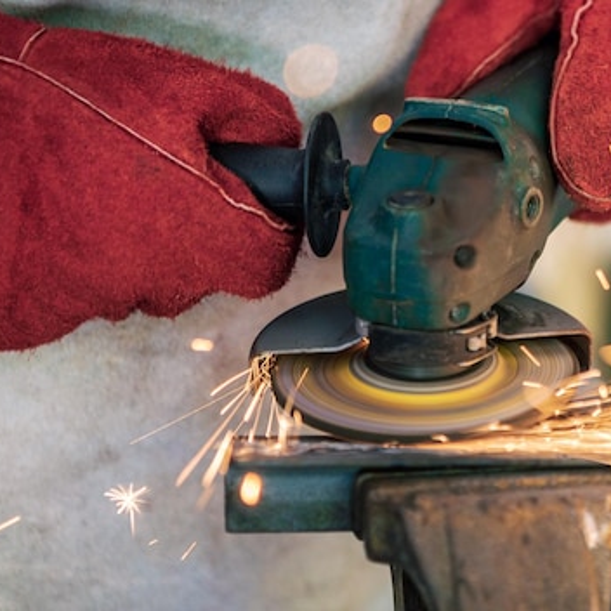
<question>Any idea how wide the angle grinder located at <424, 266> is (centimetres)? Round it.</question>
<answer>15 cm</answer>
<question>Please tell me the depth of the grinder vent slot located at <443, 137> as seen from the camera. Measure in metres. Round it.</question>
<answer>0.60 m</answer>
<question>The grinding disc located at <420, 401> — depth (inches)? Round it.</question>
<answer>24 in</answer>
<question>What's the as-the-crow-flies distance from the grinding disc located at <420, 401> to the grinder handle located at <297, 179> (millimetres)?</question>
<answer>101 mm</answer>
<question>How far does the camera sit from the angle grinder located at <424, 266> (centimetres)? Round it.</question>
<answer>57 cm</answer>
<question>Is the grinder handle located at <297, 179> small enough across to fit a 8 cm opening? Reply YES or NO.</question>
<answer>YES</answer>
